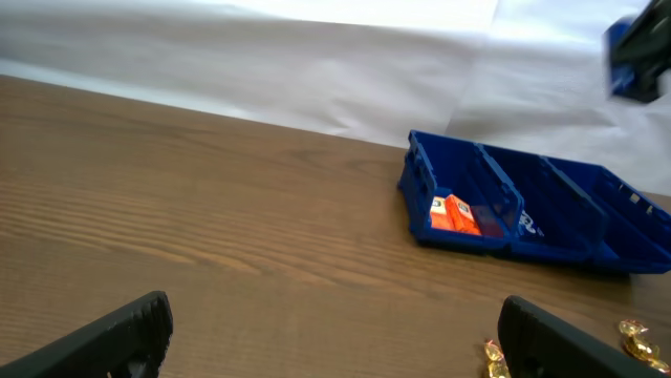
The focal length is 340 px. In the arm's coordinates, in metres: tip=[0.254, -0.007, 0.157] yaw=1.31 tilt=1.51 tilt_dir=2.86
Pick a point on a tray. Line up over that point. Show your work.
Tray: pixel (566, 247)
Where the gripper would land: below the picture
Error right in the picture ≈ 0.302 m
Error up in the picture ≈ 0.267 m
Picture right, in the arm's axes = (cos(yaw), sin(yaw)) = (cos(1.31), sin(1.31)) = (0.258, 0.966)
Picture up, in the arm's axes = (-sin(yaw), cos(yaw)) = (-0.966, 0.258)
Move = error right · picture right + error up · picture up = 0.302 · (0.258, 0.966) + 0.267 · (-0.966, 0.258) = (-0.180, 0.361) m
New position = tip + move = (0.254, -0.007) + (-0.180, 0.361) = (0.074, 0.354) m
Distance to move = √((-0.180)² + 0.361²) = 0.403 m
Lined up before the move (within 0.02 m)? 0.403 ≥ 0.02, so no
